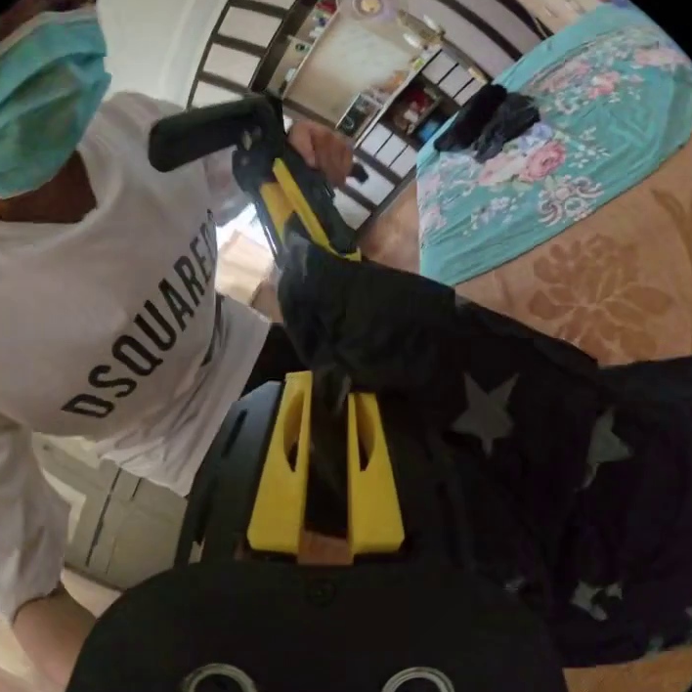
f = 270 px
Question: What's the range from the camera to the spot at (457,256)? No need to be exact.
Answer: About 42cm

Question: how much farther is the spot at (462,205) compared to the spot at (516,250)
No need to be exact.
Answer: About 17cm

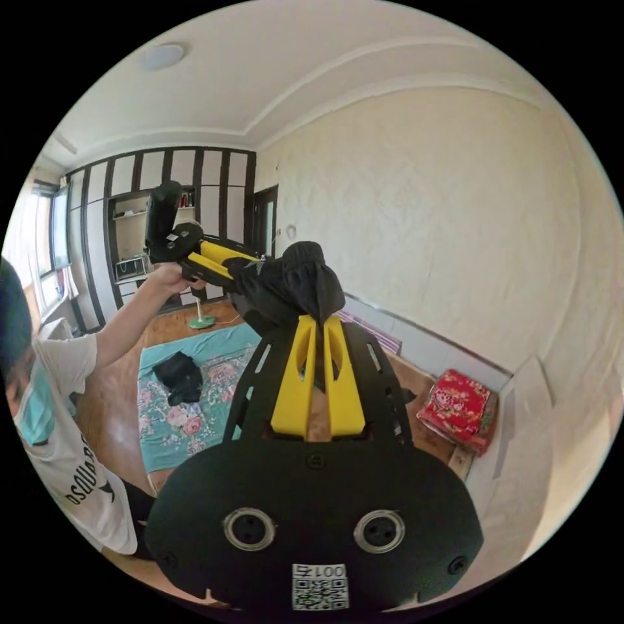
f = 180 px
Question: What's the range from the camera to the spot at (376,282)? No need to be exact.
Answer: About 135cm

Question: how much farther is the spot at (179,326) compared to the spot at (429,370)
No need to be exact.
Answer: About 95cm

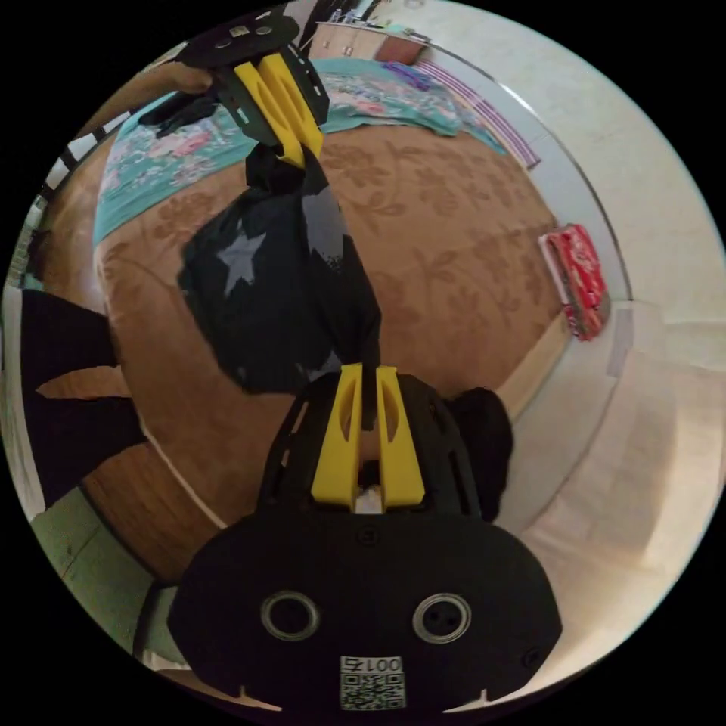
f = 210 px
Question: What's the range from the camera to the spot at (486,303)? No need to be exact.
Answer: About 45cm

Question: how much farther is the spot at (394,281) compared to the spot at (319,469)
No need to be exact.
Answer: About 31cm

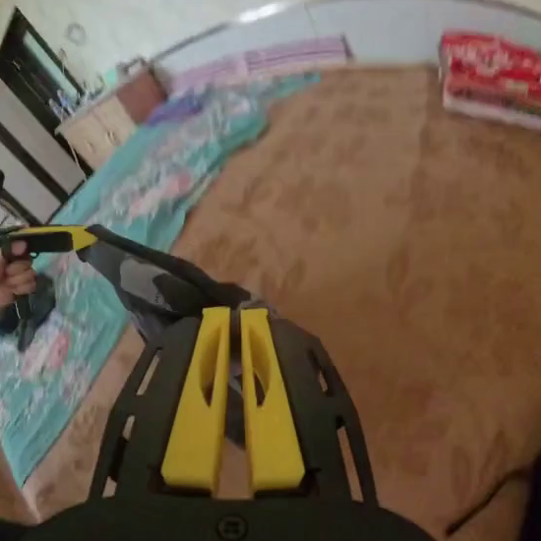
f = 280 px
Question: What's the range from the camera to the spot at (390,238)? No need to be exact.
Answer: About 42cm

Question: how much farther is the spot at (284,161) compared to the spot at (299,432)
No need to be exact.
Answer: About 57cm

